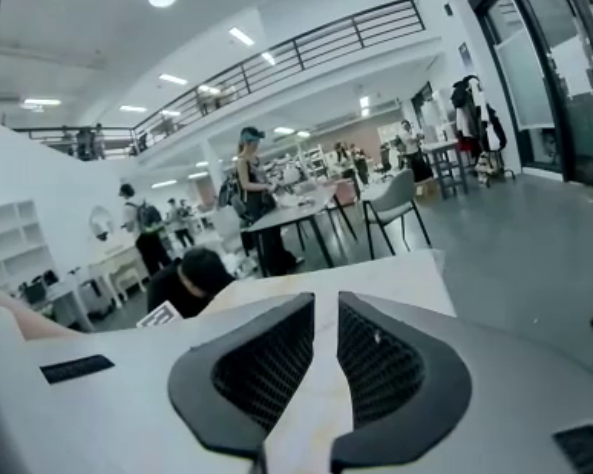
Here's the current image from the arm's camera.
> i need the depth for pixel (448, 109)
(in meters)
~3.432 meters
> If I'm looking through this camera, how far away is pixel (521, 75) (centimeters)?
~175.5 centimeters
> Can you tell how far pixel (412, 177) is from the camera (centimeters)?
~178.2 centimeters
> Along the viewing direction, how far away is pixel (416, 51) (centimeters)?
~311.3 centimeters
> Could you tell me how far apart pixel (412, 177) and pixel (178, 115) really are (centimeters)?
~603.2 centimeters
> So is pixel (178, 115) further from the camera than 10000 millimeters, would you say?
nope
